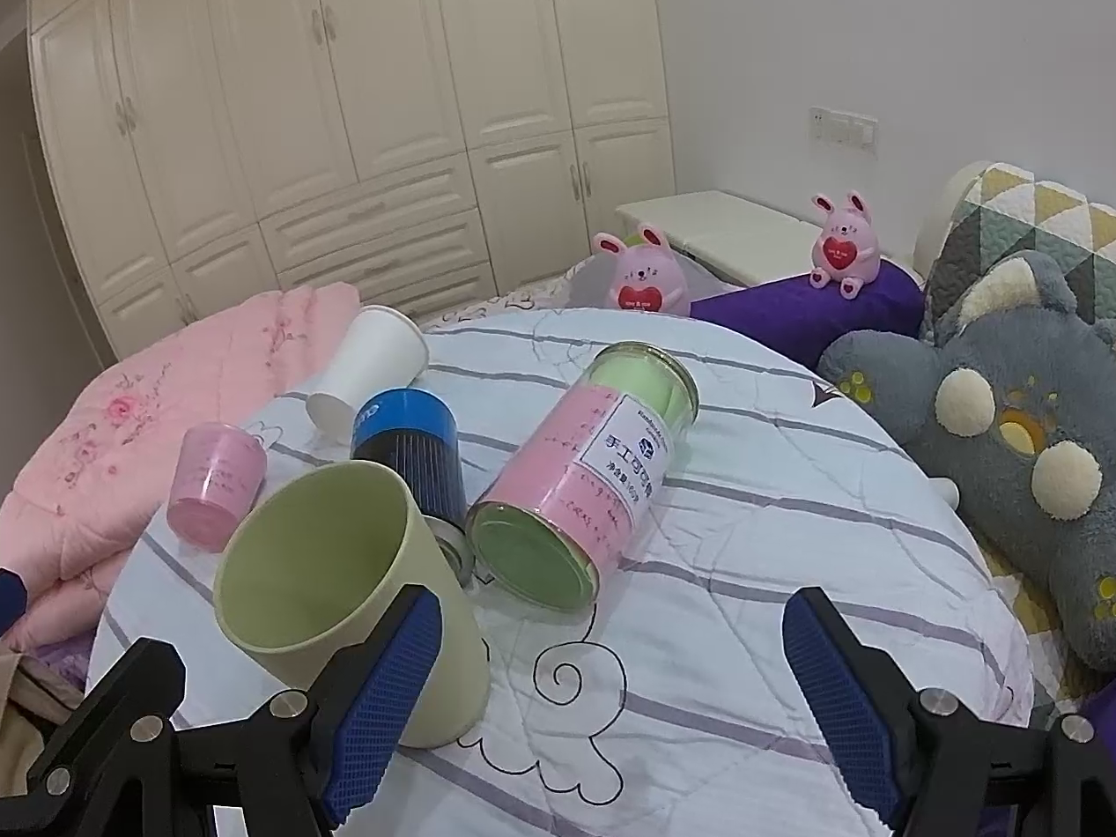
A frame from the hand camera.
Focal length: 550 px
The direct distance between the grey plush toy seen at (1052,417) and the white paper cup seen at (381,353) works out to 70.2 cm.
The z-distance from the camera to the pale green cup seen at (318,564) is 18.7 cm.
Measured from the camera, the farther of the can seen at (558,520) and the white paper cup seen at (381,353) is the white paper cup.
The can seen at (558,520) is roughly 6.0 cm across.
